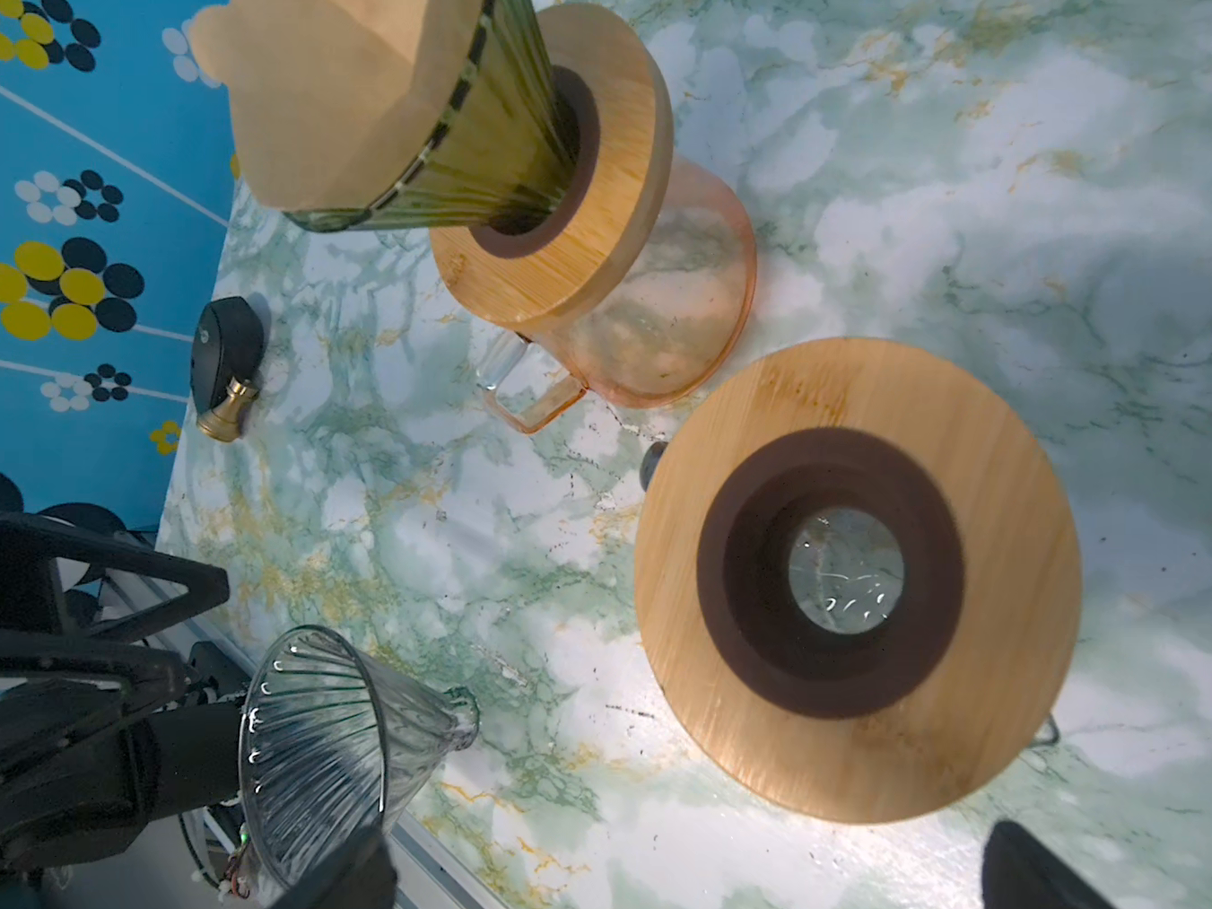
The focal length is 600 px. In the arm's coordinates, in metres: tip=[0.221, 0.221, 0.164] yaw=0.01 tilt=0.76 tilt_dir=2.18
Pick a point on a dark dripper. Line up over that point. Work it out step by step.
Dark dripper: at (483, 147)
Where the gripper would land: (778, 778)
Gap right in the picture ≈ -0.061 m
Gap up in the picture ≈ 0.144 m
Picture right, in the arm's axes = (cos(yaw), sin(yaw)) = (cos(0.01), sin(0.01)) = (1.000, 0.010)
Picture up, in the arm's axes = (-sin(yaw), cos(yaw)) = (-0.010, 1.000)
Move = gap right × picture right + gap up × picture up = -0.061 × (1.000, 0.010) + 0.144 × (-0.010, 1.000) = (-0.062, 0.143) m
Goal = tip + move = (0.221, 0.221) + (-0.062, 0.143) = (0.159, 0.364) m
Distance to move = √((-0.062)² + 0.143²) = 0.156 m
Lined up before moving (within 0.02 m)? 0.156 ≥ 0.02, so no
